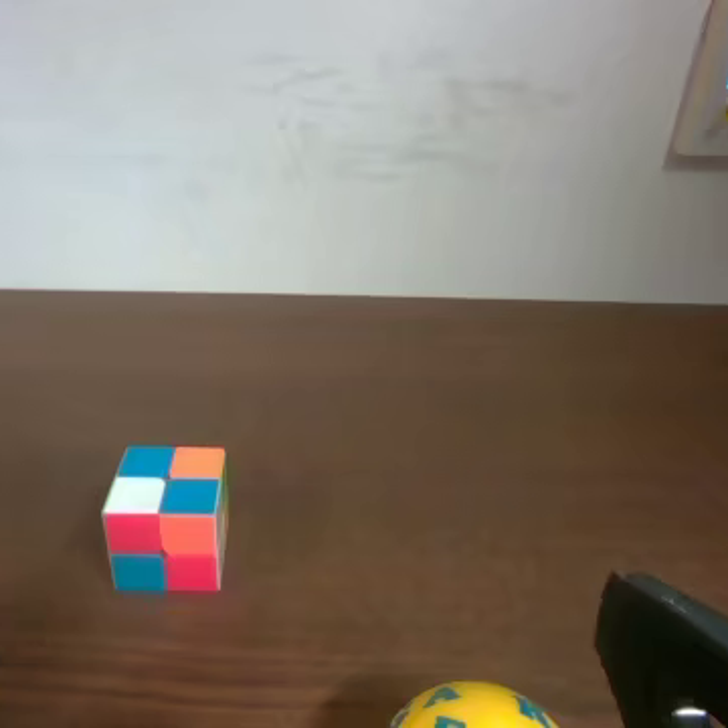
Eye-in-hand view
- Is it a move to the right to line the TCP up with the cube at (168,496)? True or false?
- false
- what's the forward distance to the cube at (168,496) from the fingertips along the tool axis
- The fingertips would come level with the cube at (168,496) after a forward move of 17.2 centimeters.
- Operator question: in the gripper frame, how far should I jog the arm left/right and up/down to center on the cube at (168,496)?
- The sideways and vertical offset from the gripper's axis to the cube at (168,496) is 6.0 centimeters left and 10.7 centimeters down.
